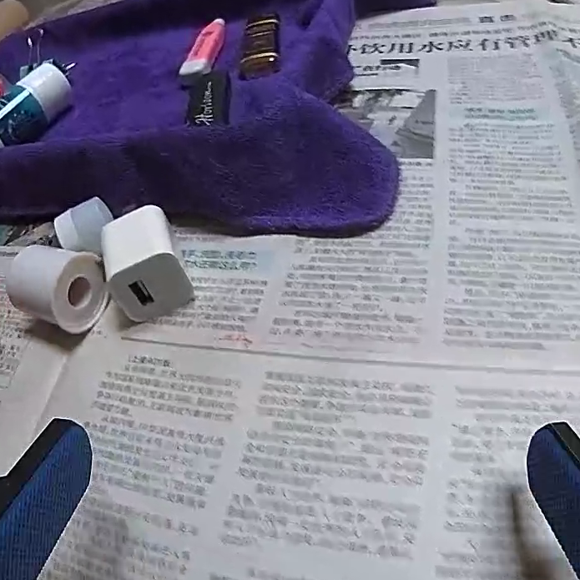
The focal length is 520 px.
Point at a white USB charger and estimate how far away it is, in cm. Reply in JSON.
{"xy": [148, 282], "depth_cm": 16.5}
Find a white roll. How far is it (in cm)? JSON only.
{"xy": [56, 285], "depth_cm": 15.7}
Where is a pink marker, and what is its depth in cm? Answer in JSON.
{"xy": [209, 41], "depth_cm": 29.3}
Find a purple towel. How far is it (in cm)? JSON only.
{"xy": [292, 165], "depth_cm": 18.6}
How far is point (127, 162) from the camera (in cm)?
19.2
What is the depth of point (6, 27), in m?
0.523
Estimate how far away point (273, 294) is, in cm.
17.4
